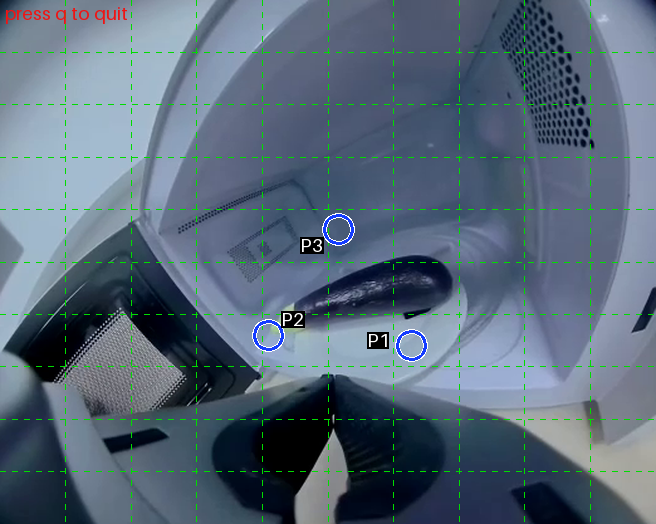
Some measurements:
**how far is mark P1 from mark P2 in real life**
about 18.1 cm

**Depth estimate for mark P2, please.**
about 23.4 cm

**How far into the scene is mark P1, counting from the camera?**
about 13.5 cm

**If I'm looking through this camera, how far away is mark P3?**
about 36.9 cm

